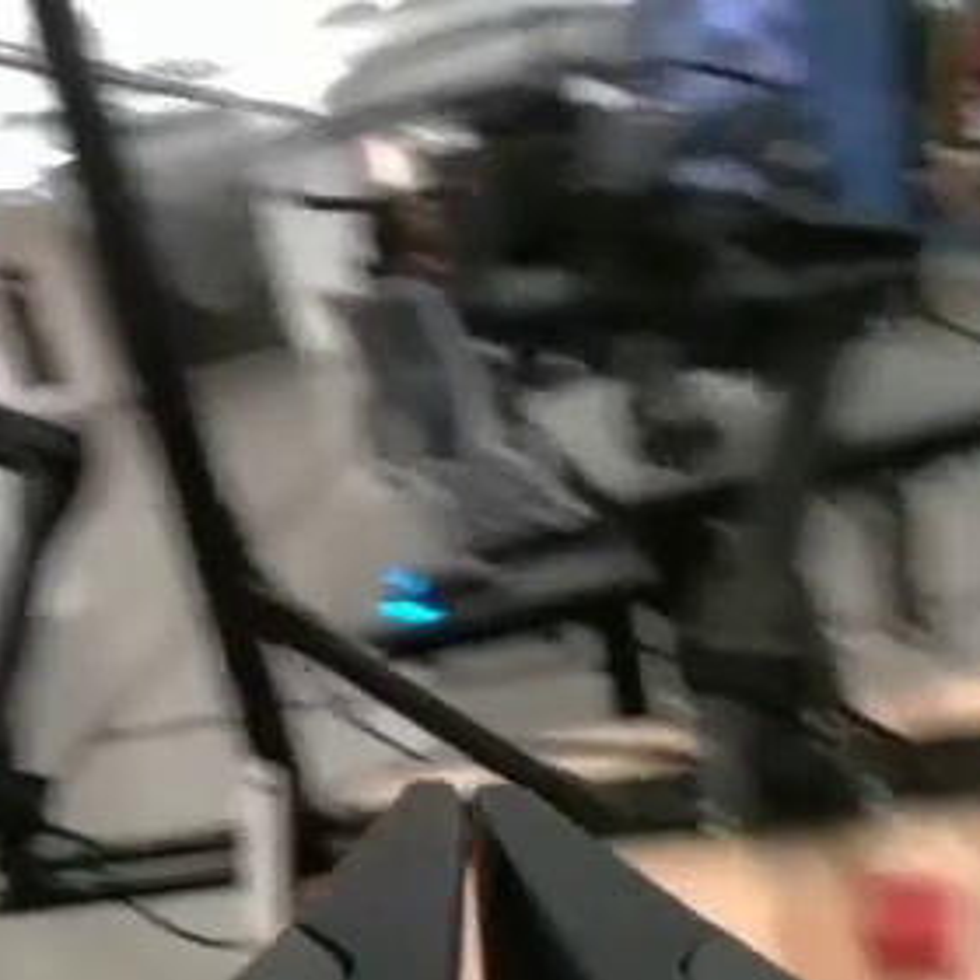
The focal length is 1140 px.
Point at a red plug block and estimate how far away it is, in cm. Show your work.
Position in the image: (908, 897)
Opposite edges: (911, 876), (911, 974)
Span in pixels = 974 - 876 = 98 px
Real span ≈ 5.7 cm
Depth = focal length * real span / span in pixels = 1140 * 5.7 / 98 = 66.3 cm
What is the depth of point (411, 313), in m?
3.23
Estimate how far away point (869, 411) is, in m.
1.22
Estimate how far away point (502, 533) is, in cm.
127.5
